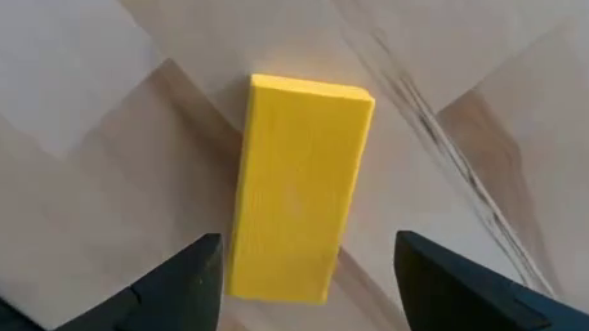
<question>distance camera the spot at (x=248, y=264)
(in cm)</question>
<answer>Approximately 11.2 cm.</answer>
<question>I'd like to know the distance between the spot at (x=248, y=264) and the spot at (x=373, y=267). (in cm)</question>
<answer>Approximately 4.4 cm.</answer>
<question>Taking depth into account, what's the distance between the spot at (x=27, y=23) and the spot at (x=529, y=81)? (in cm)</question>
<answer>Approximately 12.9 cm.</answer>
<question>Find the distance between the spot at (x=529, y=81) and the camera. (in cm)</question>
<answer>Approximately 11.5 cm.</answer>
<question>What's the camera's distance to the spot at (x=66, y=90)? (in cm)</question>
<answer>Approximately 10.6 cm.</answer>
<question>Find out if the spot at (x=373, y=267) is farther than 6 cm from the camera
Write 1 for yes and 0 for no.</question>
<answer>1</answer>
